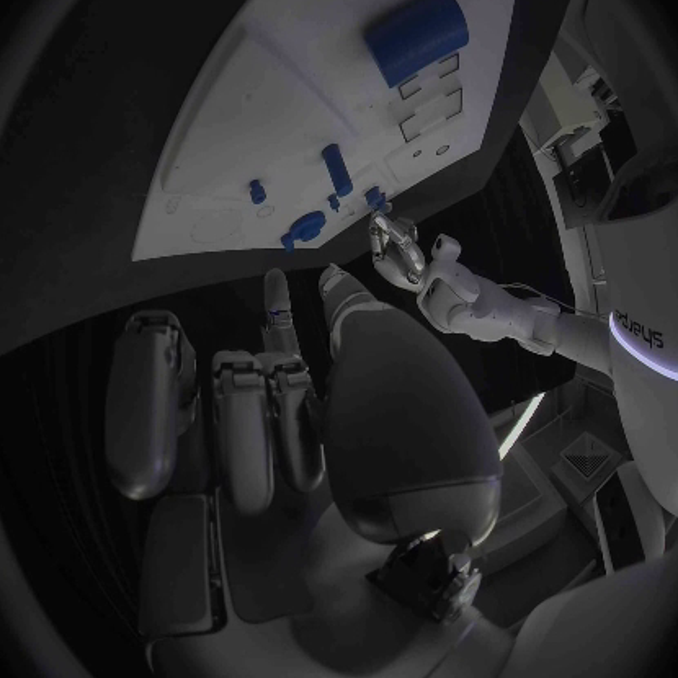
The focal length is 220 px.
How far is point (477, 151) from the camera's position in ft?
1.006

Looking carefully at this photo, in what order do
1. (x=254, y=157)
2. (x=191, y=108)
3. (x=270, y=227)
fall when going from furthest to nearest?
(x=270, y=227), (x=254, y=157), (x=191, y=108)

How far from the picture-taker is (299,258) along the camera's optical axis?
50.8 centimetres

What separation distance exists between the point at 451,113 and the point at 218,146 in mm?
215

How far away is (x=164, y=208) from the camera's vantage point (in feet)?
0.455

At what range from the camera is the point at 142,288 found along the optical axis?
229 mm

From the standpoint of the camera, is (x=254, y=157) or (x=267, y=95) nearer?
(x=267, y=95)

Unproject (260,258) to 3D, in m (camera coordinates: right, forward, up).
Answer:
(-0.149, 0.391, 0.122)

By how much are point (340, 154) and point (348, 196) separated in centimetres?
14.2

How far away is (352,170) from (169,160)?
0.204 metres

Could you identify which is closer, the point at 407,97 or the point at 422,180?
the point at 407,97

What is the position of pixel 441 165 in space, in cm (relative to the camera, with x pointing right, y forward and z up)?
(18.1, 31.2, 23.7)

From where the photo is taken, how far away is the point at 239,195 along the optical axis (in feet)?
0.553

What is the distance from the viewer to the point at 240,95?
0.276 feet

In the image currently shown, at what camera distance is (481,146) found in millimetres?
292

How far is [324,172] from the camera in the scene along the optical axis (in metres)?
0.203

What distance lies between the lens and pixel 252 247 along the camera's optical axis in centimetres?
31.3

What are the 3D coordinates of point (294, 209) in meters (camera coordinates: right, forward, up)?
(-0.058, 0.268, 0.137)

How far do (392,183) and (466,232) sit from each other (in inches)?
45.85

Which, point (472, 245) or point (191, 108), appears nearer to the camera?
point (191, 108)

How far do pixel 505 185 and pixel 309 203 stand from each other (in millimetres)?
1449

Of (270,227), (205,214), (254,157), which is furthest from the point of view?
(270,227)

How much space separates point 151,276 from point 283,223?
0.646ft
